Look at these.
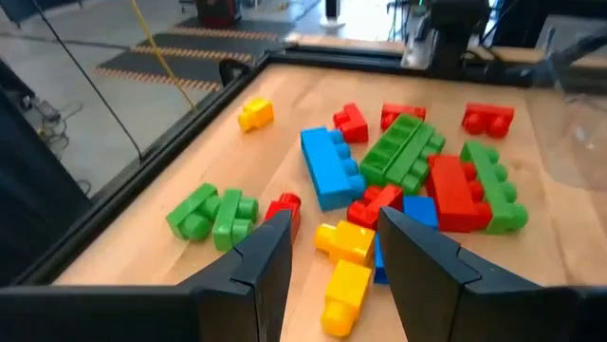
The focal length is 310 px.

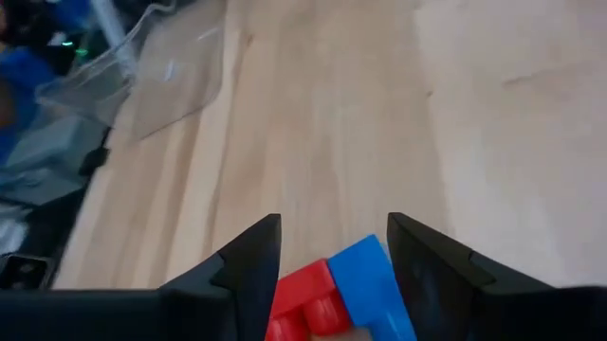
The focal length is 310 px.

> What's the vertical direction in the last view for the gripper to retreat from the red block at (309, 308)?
up
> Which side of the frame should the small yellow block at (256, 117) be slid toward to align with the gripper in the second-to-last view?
right
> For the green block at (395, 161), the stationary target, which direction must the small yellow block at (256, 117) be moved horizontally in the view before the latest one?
right
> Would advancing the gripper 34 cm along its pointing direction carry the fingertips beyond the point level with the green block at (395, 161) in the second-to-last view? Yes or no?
yes
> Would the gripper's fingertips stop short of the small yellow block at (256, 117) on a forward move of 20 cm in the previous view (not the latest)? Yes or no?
yes
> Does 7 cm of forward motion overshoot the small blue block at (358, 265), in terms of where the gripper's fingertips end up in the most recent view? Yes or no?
yes
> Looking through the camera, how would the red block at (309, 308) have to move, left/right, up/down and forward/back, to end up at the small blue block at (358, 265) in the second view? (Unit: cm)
2.7 cm right, 2.7 cm up and 0.8 cm back
